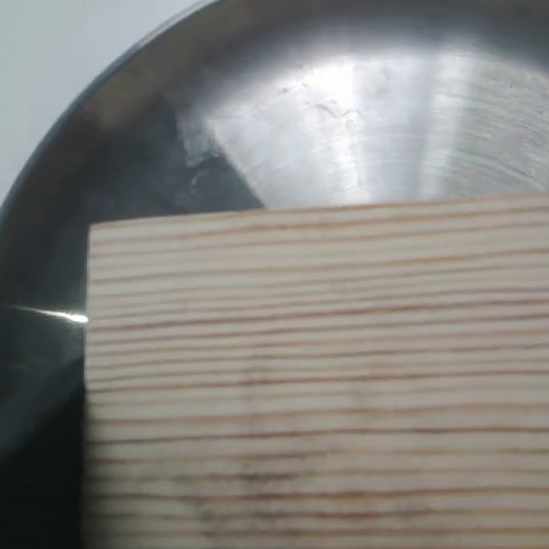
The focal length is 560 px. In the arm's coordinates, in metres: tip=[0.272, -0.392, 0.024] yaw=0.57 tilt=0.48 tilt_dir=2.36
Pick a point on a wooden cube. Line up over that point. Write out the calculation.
Wooden cube: at (339, 379)
Going straight down, the gripper lands at: (344, 399)
Error right in the image ≈ 0.003 m
Error up in the image ≈ 0.009 m
Image right, in the arm's axes = (cos(yaw), sin(yaw)) = (cos(0.57), sin(0.57)) = (0.842, 0.540)
Image up, in the arm's axes = (-sin(yaw), cos(yaw)) = (-0.540, 0.842)
Move = error right · image right + error up · image up = 0.003 · (0.842, 0.540) + 0.009 · (-0.540, 0.842) = (-0.002, 0.009) m
New position = tip + move = (0.272, -0.392) + (-0.002, 0.009) = (0.270, -0.383) m
Distance to move = √((-0.002)² + 0.009²) = 0.009 m
Lined up before moving (within 0.02 m)? 0.009 < 0.02, so yes
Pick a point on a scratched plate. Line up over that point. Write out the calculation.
Scratched plate: at (430, 114)
Going straight down, the gripper lands at: (344, 399)
Error right in the image ≈ 0.022 m
Error up in the image ≈ 0.079 m
Image right, in the arm's axes = (cos(yaw), sin(yaw)) = (cos(0.57), sin(0.57)) = (0.842, 0.540)
Image up, in the arm's axes = (-sin(yaw), cos(yaw)) = (-0.540, 0.842)
Move = error right · image right + error up · image up = 0.022 · (0.842, 0.540) + 0.079 · (-0.540, 0.842) = (-0.024, 0.078) m
New position = tip + move = (0.272, -0.392) + (-0.024, 0.078) = (0.248, -0.314) m
Distance to move = √((-0.024)² + 0.078²) = 0.082 m
Lined up before moving (within 0.02 m)? 0.082 ≥ 0.02, so no
